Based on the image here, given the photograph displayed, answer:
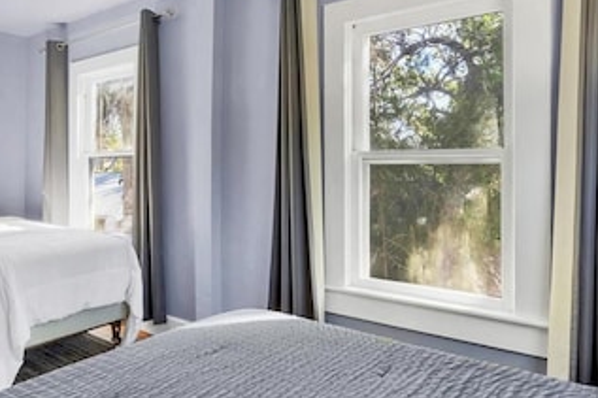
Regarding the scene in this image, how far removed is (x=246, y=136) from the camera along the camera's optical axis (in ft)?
10.3

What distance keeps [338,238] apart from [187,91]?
142cm

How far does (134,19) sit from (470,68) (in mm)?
2338

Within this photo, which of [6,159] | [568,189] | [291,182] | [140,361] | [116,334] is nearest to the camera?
[140,361]

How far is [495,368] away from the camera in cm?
160

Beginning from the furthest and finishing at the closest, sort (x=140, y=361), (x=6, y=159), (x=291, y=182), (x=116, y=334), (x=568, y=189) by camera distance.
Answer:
1. (x=6, y=159)
2. (x=116, y=334)
3. (x=291, y=182)
4. (x=568, y=189)
5. (x=140, y=361)

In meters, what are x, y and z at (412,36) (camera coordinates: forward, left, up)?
(2.69, -0.52, 0.81)

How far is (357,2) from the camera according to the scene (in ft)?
8.77

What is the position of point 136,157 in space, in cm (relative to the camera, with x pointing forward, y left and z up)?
(342, 114, 29)

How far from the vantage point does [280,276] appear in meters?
2.83

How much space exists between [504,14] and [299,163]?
112 cm

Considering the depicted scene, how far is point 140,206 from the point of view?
340cm

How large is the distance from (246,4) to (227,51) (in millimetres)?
302

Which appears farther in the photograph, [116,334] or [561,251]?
[116,334]

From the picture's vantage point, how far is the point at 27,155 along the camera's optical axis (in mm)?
4429

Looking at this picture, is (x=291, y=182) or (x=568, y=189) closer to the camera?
(x=568, y=189)

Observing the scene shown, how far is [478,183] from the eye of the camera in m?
2.57

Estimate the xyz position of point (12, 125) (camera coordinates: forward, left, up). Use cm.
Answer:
(428, 266, 68)

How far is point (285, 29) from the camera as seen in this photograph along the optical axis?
279cm

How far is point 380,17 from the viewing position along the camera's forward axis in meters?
2.67

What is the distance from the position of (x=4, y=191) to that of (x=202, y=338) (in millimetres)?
3628

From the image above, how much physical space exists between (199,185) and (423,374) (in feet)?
6.65

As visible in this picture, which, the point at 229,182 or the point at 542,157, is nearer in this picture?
the point at 542,157
